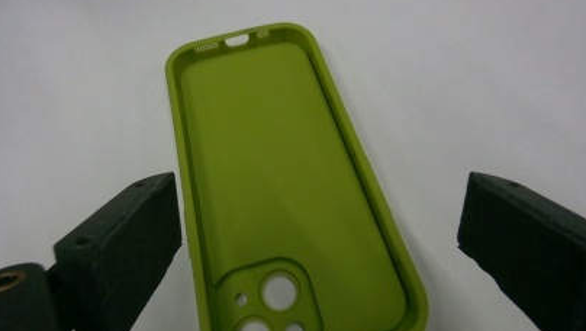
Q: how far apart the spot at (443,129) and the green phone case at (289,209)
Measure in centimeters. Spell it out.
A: eight centimetres
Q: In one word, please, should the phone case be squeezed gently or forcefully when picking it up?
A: Gently
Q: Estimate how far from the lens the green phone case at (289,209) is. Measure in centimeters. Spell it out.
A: thirteen centimetres
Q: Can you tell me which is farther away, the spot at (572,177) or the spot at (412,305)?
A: the spot at (572,177)
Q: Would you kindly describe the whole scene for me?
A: An empty green phone case lies open side up on a plain, pale surface. It has round camera cutouts near one end and a small opening at the other. Dark gripper fingers are visible at the left and right edges of the view.
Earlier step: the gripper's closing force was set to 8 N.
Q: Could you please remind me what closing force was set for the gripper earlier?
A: 8 N
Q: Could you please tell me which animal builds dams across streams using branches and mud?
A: The beaver
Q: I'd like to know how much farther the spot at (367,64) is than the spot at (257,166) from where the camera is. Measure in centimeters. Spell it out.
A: three centimetres
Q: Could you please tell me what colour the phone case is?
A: Olive green
